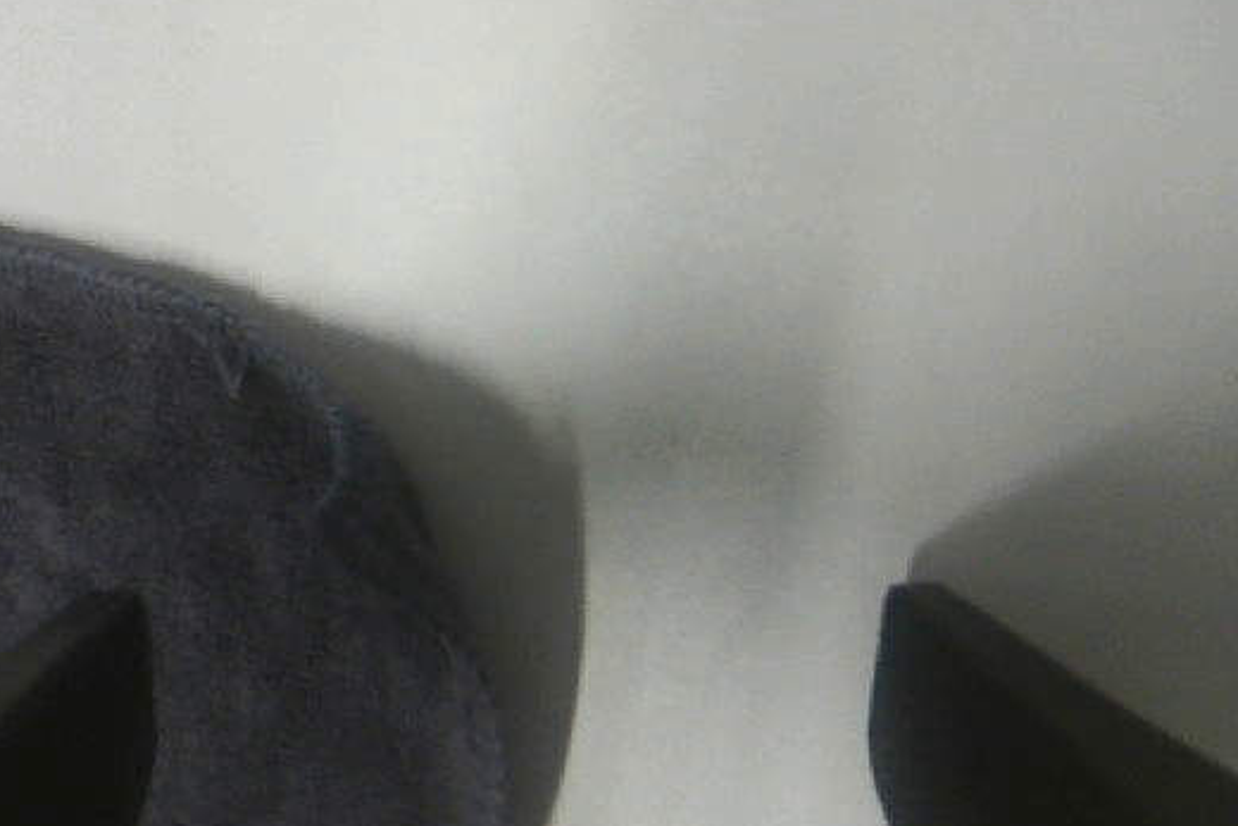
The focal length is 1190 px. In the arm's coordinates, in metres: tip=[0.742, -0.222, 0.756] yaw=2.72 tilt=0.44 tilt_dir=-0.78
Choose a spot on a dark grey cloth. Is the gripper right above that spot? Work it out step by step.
Dark grey cloth: pixel (3, 427)
Going straight down, the gripper lands at: (592, 588)
Error right in the image ≈ -0.094 m
Error up in the image ≈ 0.008 m
Image right, in the arm's axes = (cos(yaw), sin(yaw)) = (cos(2.72), sin(2.72)) = (-0.912, 0.409)
Image up, in the arm's axes = (-sin(yaw), cos(yaw)) = (-0.409, -0.912)
Move = error right × image right + error up × image up = -0.094 × (-0.912, 0.409) + 0.008 × (-0.409, -0.912) = (0.082, -0.046) m
Goal = tip + move = (0.742, -0.222) + (0.082, -0.046) = (0.824, -0.268) m
Distance to move = √(0.082² + (-0.046)²) = 0.094 m
Lined up (within 0.02 m)? 0.094 ≥ 0.02, so no
